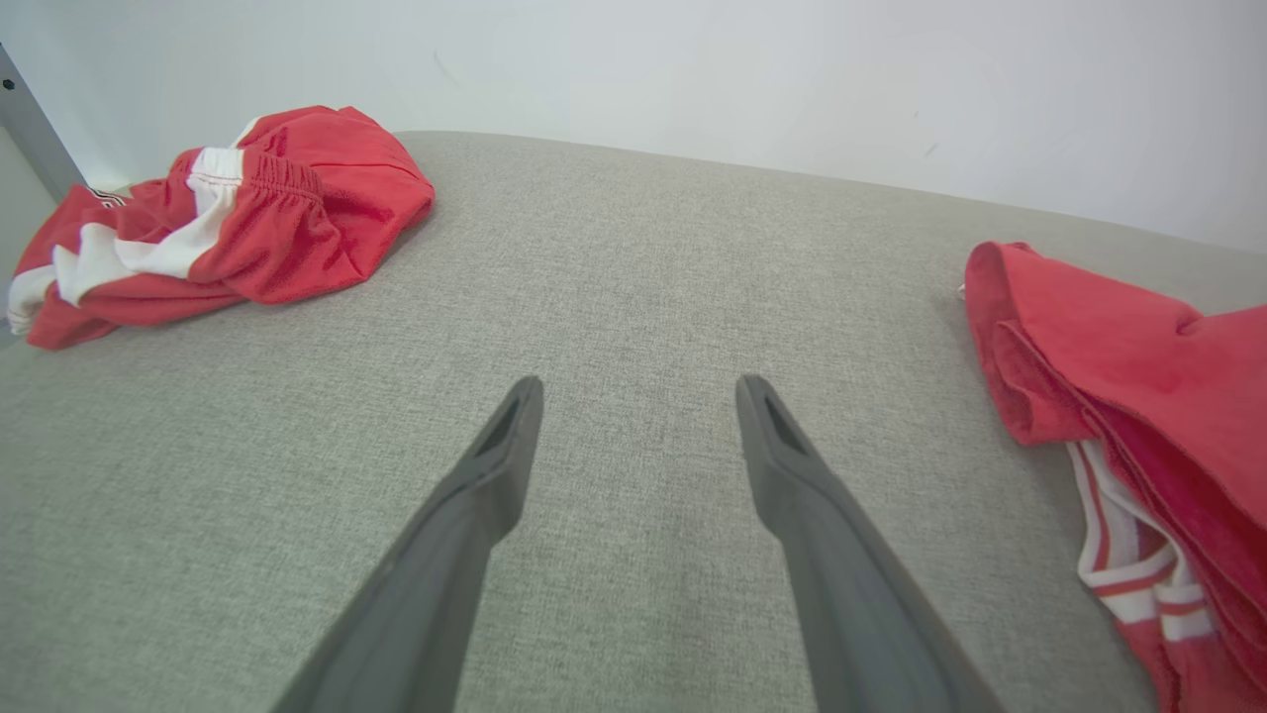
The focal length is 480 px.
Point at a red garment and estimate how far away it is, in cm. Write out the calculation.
Position in the image: (270, 221)
Endpoints: (196, 149), (232, 303)
Span in pixels = √((232 - 196)² + (303 - 149)²) = 158 px
Real span ≈ 6.6 cm
Depth = focal length · real span / span in pixels = 480 · 6.6 / 158 = 20.1 cm
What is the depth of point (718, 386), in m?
0.20
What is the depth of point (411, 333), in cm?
21.4
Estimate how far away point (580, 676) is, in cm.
13.5
